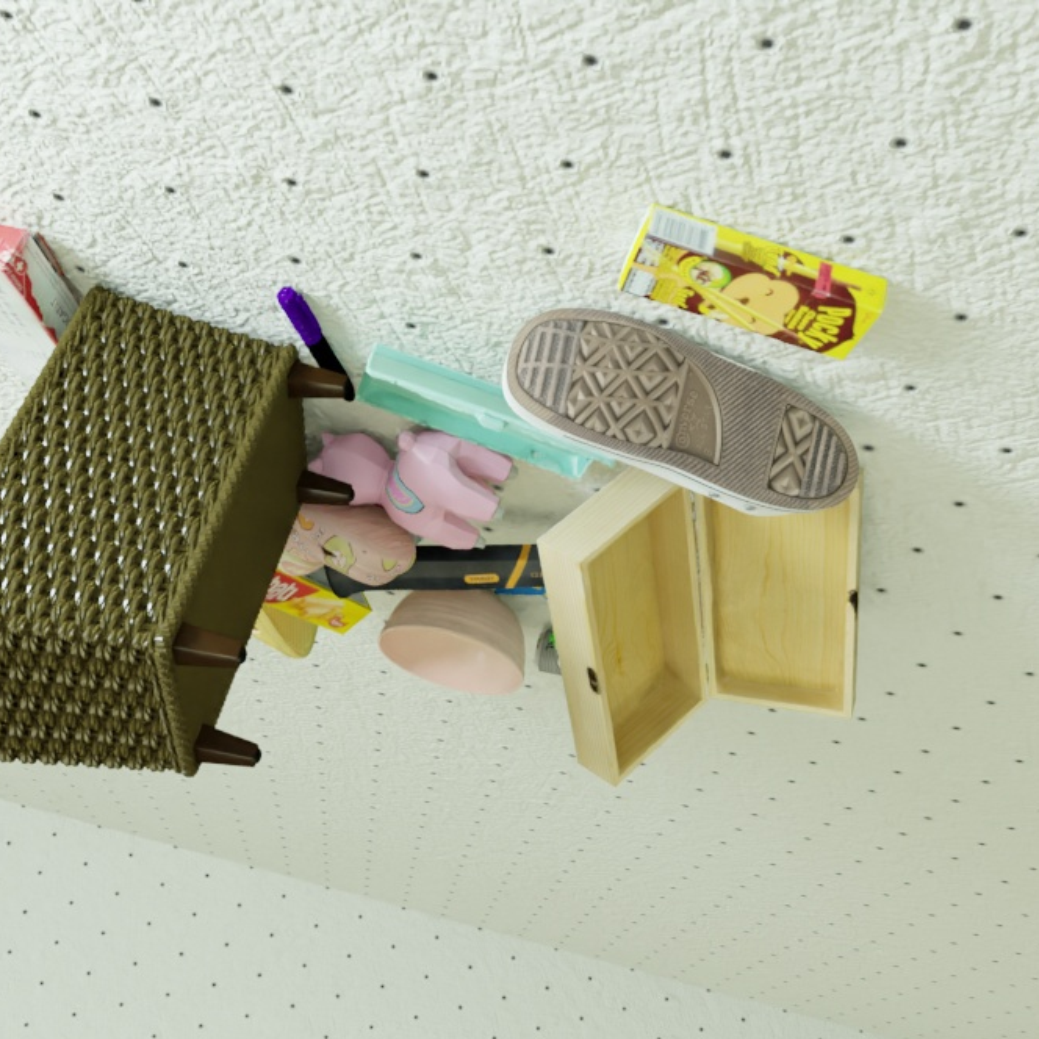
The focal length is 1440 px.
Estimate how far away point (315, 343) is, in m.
1.05
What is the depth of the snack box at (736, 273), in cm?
86.0
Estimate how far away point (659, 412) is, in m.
0.93
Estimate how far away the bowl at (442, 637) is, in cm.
141.1
